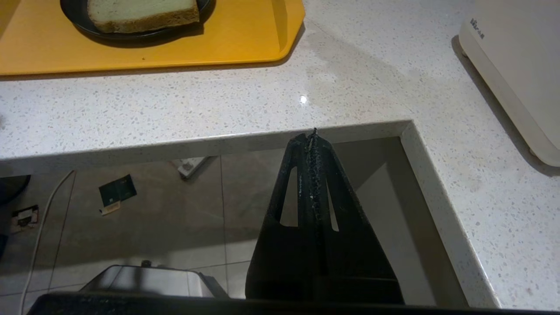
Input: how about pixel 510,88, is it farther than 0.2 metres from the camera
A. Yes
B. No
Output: A
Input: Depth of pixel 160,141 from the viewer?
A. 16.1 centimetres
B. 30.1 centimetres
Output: B
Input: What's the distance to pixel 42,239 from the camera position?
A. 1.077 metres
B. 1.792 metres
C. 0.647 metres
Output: A
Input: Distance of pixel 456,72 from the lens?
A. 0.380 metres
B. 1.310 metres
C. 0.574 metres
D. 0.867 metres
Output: A
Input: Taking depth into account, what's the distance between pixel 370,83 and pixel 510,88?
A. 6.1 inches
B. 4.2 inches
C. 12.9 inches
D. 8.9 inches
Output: A
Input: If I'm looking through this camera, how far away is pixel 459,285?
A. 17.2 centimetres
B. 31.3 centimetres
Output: B
